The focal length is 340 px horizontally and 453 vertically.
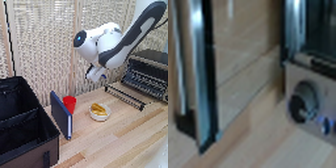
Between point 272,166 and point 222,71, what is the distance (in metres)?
0.175

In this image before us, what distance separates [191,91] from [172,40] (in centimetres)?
3.9

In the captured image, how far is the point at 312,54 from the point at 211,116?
17.8 centimetres

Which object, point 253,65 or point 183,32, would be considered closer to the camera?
point 183,32

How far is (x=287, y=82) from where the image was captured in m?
0.479

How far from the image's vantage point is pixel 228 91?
16.10 inches

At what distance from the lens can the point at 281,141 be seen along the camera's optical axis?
530mm

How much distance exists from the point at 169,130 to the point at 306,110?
0.183 metres

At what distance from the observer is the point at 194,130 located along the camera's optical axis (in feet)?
1.097

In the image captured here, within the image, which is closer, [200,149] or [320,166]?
[200,149]

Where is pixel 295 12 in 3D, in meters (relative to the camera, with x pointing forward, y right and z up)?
(0.455, 0.057, 0.070)

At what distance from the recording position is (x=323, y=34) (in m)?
0.502

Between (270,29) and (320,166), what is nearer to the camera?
(270,29)

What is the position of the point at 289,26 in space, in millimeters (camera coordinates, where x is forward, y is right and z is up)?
(455, 50, 56)

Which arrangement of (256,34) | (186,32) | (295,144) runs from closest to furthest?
(186,32) → (256,34) → (295,144)

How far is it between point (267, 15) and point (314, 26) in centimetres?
9.7

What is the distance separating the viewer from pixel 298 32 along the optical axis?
46.5cm

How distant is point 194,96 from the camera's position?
1.068 feet

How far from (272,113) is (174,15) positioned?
0.733ft

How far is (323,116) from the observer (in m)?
0.452

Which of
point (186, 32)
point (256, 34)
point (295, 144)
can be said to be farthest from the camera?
point (295, 144)

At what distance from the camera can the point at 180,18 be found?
313 millimetres

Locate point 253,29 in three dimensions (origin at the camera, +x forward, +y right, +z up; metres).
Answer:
(0.430, 0.002, 0.051)
